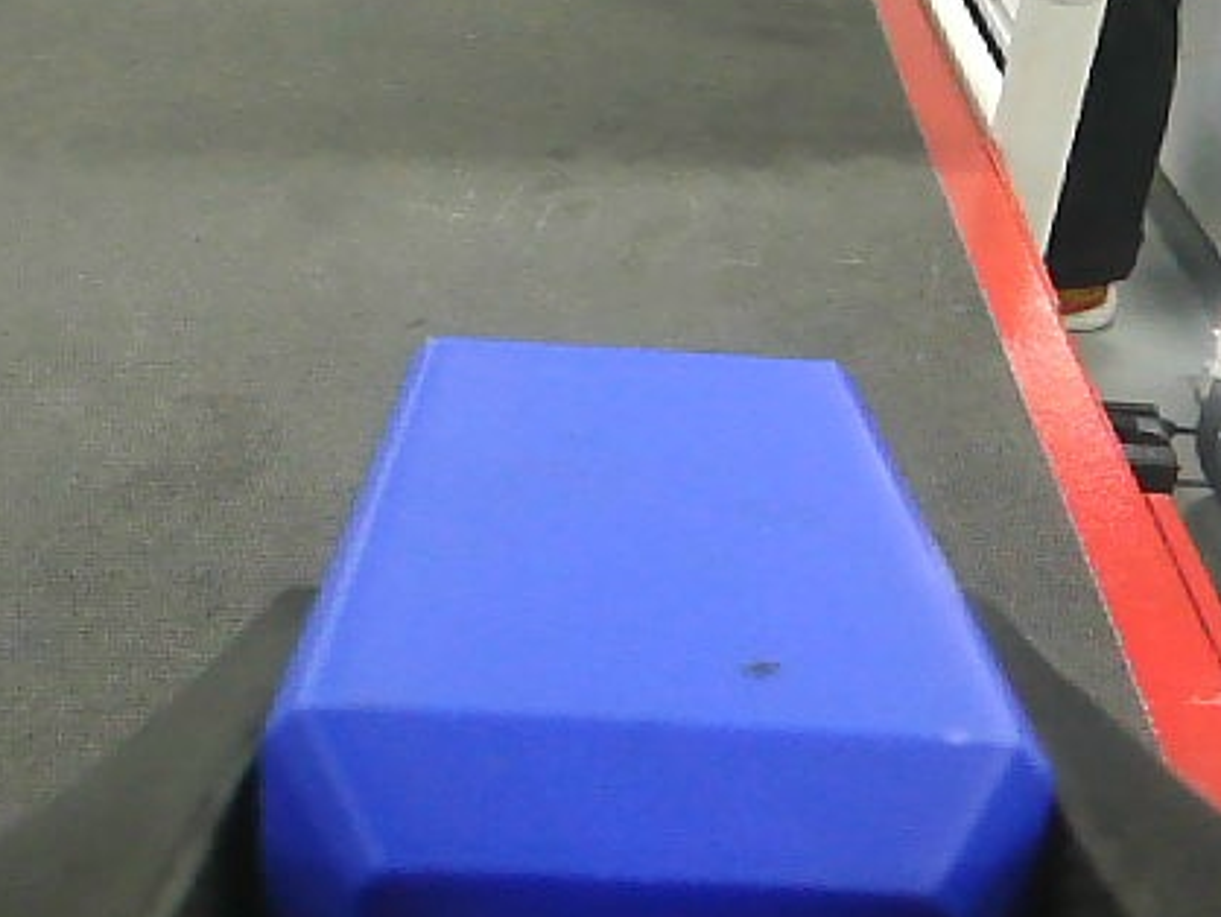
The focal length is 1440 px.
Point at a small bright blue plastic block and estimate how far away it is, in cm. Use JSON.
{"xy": [626, 532], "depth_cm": 10.6}
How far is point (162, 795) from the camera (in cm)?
8.8
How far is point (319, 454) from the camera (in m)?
0.500
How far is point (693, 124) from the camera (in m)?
0.713
